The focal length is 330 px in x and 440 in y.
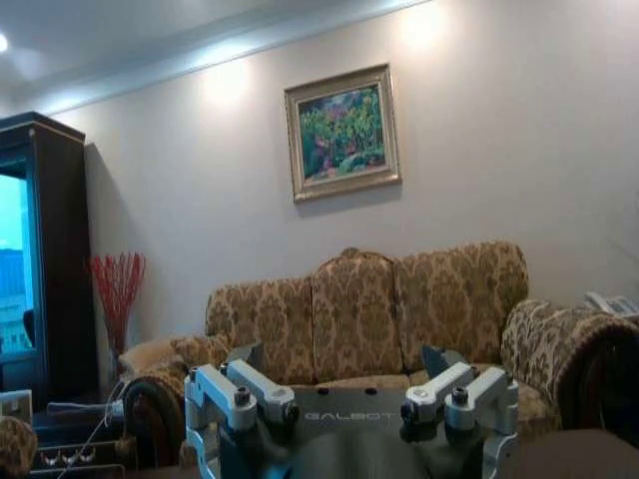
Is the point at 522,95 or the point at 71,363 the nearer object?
the point at 522,95

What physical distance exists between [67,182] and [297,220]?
1.869 metres

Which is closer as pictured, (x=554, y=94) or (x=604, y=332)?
(x=604, y=332)

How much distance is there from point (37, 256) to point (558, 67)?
12.306ft

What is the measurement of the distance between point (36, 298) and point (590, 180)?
3.843 meters

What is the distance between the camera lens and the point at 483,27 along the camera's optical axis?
7.335ft

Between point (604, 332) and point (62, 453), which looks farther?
point (62, 453)

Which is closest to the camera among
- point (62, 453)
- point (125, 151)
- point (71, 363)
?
point (62, 453)

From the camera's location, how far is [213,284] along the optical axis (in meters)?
2.514

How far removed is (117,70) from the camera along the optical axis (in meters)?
2.744

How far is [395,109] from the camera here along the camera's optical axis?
2330 millimetres

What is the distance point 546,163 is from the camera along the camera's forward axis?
84.12 inches

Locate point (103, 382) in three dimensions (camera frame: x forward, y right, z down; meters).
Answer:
(2.647, -1.810, 0.845)

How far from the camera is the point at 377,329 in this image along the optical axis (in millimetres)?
1962

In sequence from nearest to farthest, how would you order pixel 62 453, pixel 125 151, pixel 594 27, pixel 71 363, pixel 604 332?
1. pixel 604 332
2. pixel 62 453
3. pixel 594 27
4. pixel 71 363
5. pixel 125 151

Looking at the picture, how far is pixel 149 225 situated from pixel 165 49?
1088mm

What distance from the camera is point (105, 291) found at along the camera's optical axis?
2437mm

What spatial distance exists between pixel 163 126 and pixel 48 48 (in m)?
0.945

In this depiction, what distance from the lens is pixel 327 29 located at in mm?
2452

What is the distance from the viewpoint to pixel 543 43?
2161 mm

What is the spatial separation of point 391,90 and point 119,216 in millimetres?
2321

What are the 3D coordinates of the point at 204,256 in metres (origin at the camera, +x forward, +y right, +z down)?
(2.539, -0.931, 0.064)

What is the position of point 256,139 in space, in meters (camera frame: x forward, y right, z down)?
(2.508, -0.517, -0.621)
